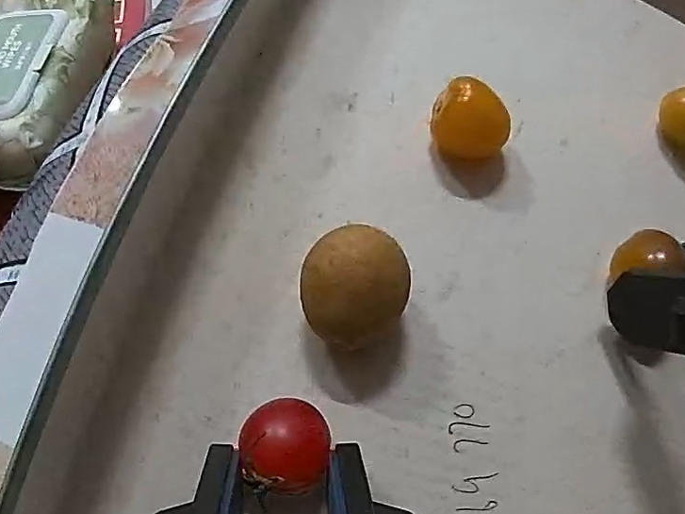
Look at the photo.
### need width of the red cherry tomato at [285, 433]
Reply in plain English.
The width of the red cherry tomato at [285, 433] is 1.9 centimetres.

